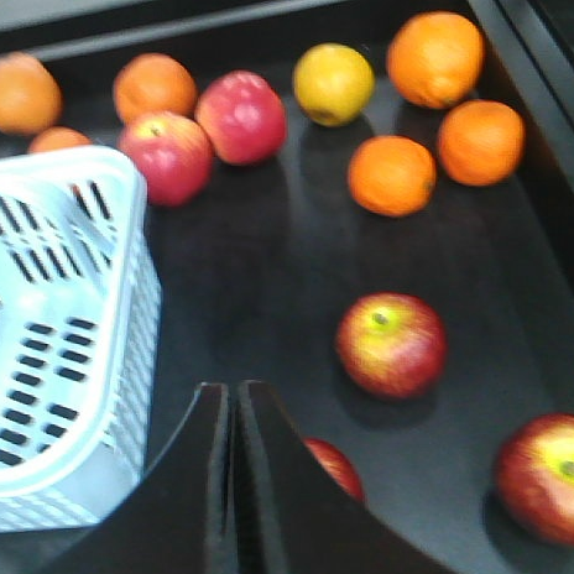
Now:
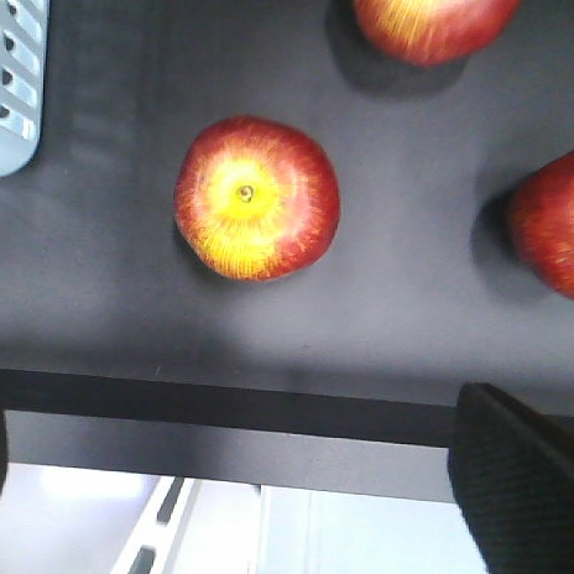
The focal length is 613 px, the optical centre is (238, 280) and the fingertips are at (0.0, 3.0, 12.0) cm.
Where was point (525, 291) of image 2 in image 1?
[543, 562]
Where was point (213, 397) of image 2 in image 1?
out of view
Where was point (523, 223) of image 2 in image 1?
[499, 484]
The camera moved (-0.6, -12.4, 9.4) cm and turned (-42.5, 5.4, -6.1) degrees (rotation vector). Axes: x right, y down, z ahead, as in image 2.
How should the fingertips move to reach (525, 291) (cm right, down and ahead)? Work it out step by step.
In image 1: (543, 562)
Lens distortion: small
With the camera's turn undone = (543, 562) rotated by (42.5, -5.4, 6.1) degrees = (452, 108)
Parallax in y = 108 - 291 = -183 px
Pixels from centre = 108 - 280 = -172 px
Depth = (focal length × move down - pixels from centre × move ahead) / parallax = (613 × (-12.4) - (-172) × 9.4) / (-183) = (-7601.2 - (-1616.8)) / (-183) = -5984.4 / (-183) = 32.7 cm
Right of the camera ≈ 15.1 cm
Down from the camera ≈ 0.5 cm
From the fingertips = (right, down, depth) - fingertips = (15.1, 0.5, 32.7) - (0.0, 3.0, 12.0) = (15.1, -2.5, 20.7) cm
Would the fingertips close on that exact spot? no
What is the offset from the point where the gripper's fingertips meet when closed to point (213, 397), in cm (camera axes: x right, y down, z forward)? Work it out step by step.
In image 1: out of view, so can't triangulate
Depth ≈ 31.7 cm
Right of the camera = (x - centre x) × depth / focal length = (213 - 238) × 31.7 / 613 = -1.3 cm
Down from the camera = (y - centre y) × depth / focal length = (397 - 280) × 31.7 / 613 = 6.1 cm
From the fingertips = (right, down, depth) - fingertips = (-1.3, 6.1, 31.7) - (0.0, 3.0, 12.0) = (-1.3, 3.1, 19.7) cm
Would the fingertips close on that exact spot? no
